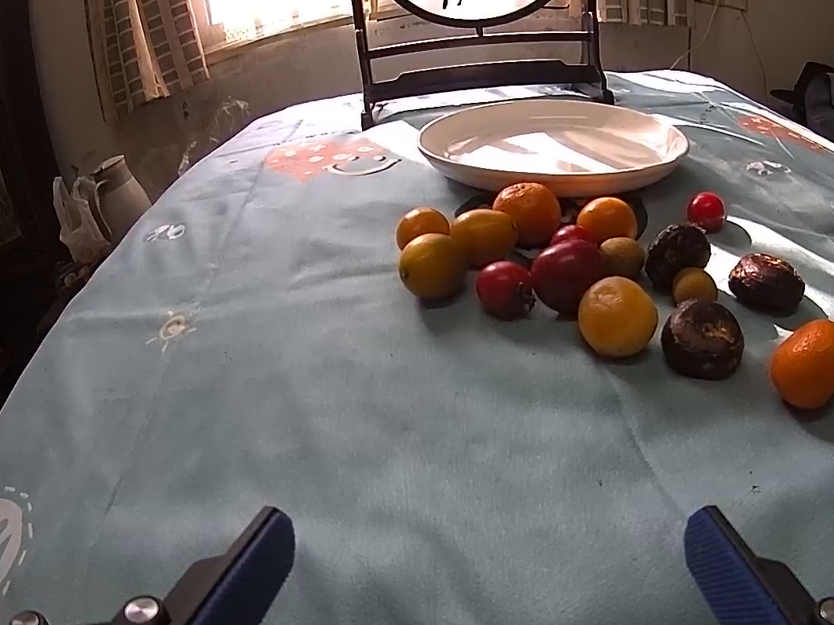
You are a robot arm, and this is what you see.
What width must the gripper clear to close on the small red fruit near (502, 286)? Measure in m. 0.030
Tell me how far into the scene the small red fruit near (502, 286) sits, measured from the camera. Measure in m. 0.251
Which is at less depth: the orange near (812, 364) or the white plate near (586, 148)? orange
